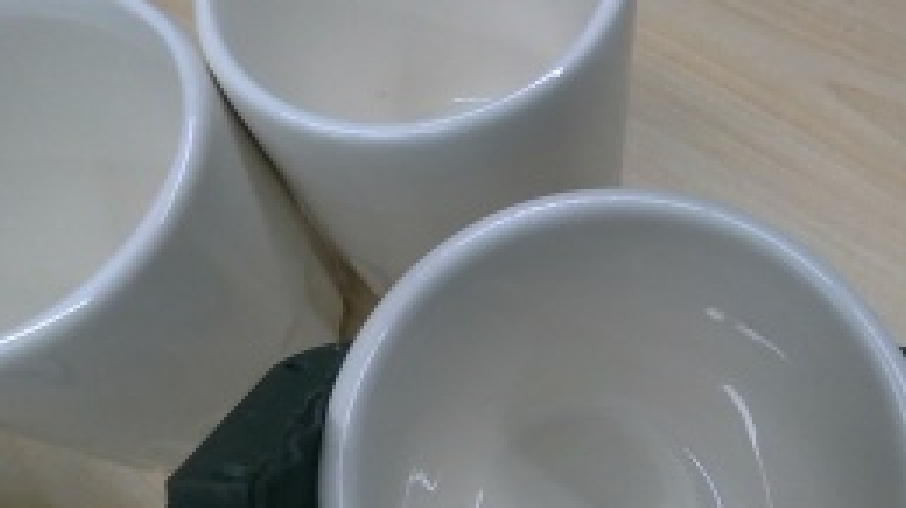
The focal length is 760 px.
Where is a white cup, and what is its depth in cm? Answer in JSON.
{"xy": [414, 43], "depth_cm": 14.6}
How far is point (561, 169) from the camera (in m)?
0.11
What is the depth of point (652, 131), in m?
0.17
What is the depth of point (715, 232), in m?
0.08
